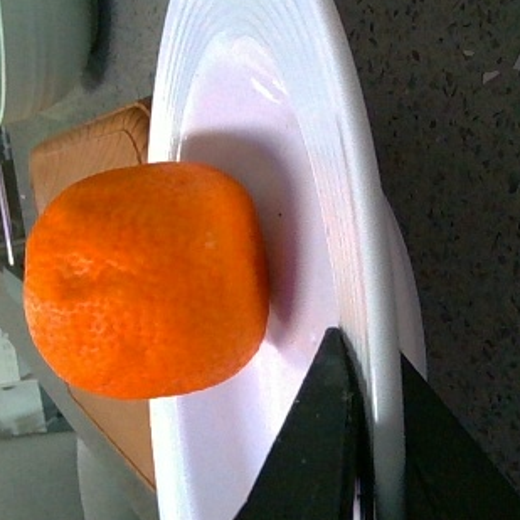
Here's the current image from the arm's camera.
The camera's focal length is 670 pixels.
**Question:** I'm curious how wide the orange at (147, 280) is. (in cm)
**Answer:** Something like 6.2 centimetres.

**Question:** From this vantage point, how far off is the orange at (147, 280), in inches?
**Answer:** 6.2 inches.

